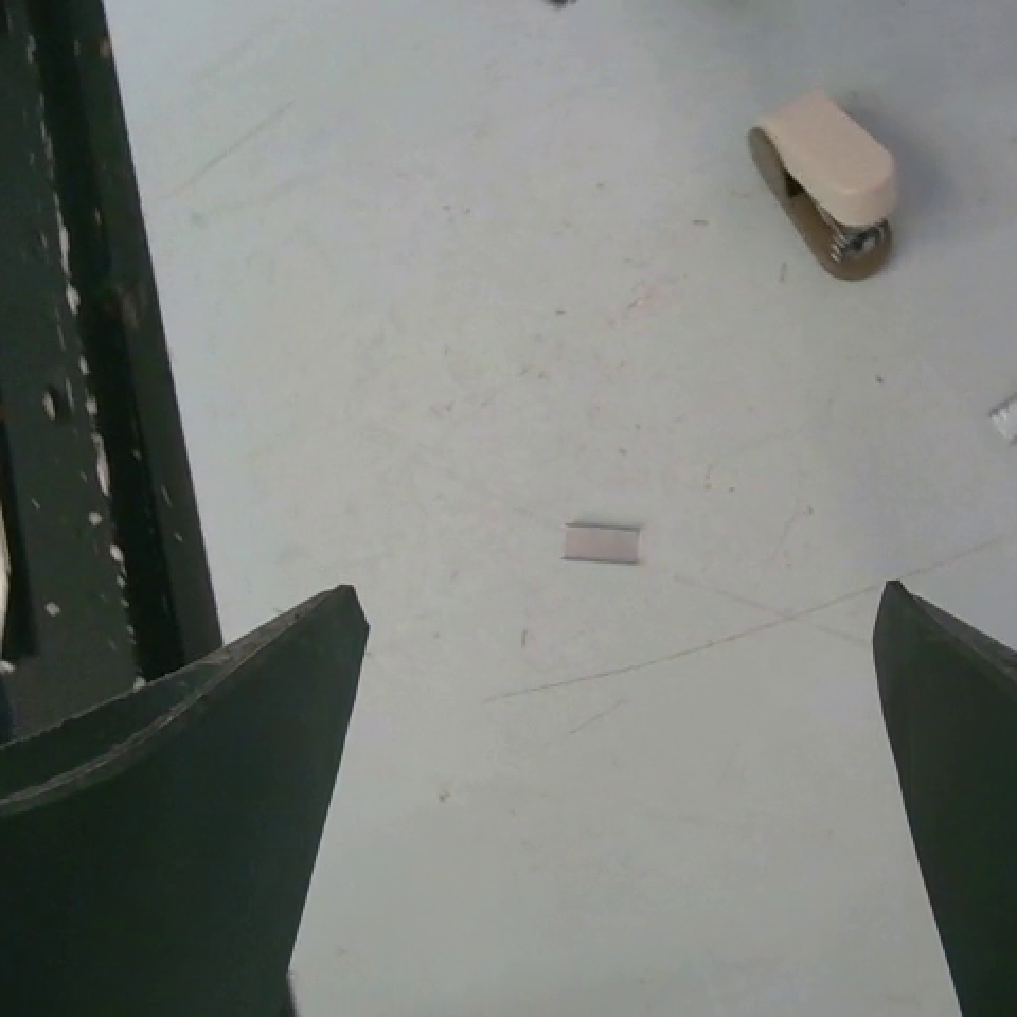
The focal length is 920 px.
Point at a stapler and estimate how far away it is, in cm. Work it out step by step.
Position in the image: (825, 164)
Opposite edges: (786, 105), (887, 259)
Apparent span = sqrt((887 - 786)^2 + (259 - 105)^2) = 184 px
Real span: about 6.5 cm
Distance = focal length * real span / apparent span = 920 * 6.5 / 184 = 32.5 cm
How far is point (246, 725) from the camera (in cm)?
10.3
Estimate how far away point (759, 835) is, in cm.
31.0
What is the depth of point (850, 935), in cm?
30.1
